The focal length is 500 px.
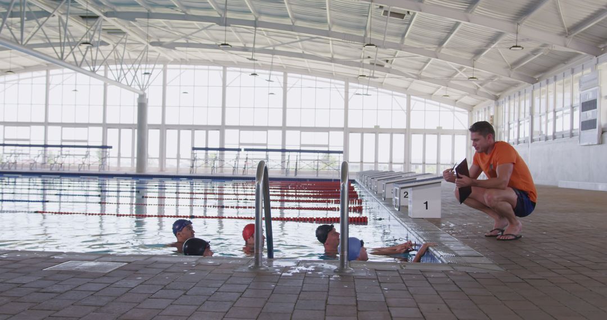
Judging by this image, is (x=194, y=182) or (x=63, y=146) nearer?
(x=194, y=182)

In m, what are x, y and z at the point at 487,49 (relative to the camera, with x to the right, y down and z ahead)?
(5.84, -3.53, 15.84)

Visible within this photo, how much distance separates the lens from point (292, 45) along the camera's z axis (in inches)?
810

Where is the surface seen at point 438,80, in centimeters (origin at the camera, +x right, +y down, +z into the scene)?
(583, -345, 2158)

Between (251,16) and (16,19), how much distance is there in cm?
862

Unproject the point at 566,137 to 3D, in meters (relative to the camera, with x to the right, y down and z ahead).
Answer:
(8.53, -0.72, 16.14)

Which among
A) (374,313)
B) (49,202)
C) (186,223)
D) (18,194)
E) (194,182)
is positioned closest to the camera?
(374,313)

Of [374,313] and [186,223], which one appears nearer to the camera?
[374,313]

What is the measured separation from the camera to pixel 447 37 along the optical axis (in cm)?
1562

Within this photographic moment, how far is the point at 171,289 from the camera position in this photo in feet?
8.33

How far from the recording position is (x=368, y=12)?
14438 mm

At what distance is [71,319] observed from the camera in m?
2.03

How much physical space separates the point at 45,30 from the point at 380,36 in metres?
12.9

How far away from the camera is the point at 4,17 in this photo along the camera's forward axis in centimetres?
1171

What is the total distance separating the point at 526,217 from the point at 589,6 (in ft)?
26.2

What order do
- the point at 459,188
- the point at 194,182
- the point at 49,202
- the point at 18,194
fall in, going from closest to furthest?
the point at 459,188
the point at 49,202
the point at 18,194
the point at 194,182

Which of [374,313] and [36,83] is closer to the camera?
[374,313]

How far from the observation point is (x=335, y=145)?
26234 mm

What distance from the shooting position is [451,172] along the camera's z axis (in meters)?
4.14

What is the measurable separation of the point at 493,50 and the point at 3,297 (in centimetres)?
1678

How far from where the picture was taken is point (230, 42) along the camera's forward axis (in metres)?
21.4

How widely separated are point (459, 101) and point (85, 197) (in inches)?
808

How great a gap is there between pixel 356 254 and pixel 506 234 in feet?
4.23
